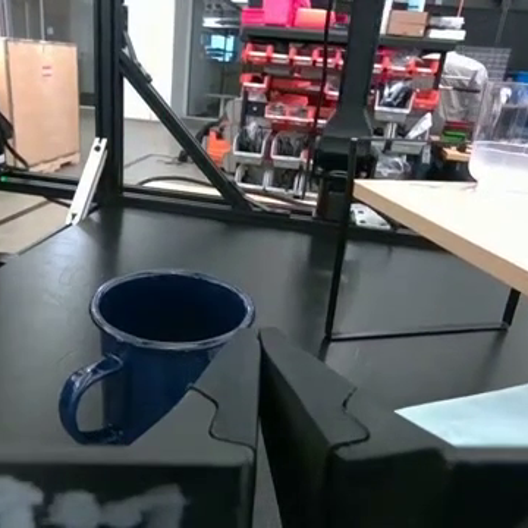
Relative to my gripper, is the mug on the left or the right?
A. left
B. right
Answer: A
Tell the distance of the fingers tips to the handle located at [91, 374].
A. 0.820 m
B. 0.296 m
C. 0.492 m
D. 0.178 m
Answer: D
How far in front of the end effector tip, along its axis, is the mug?
A. 0.041 m
B. 0.126 m
C. 0.222 m
D. 0.072 m
Answer: C
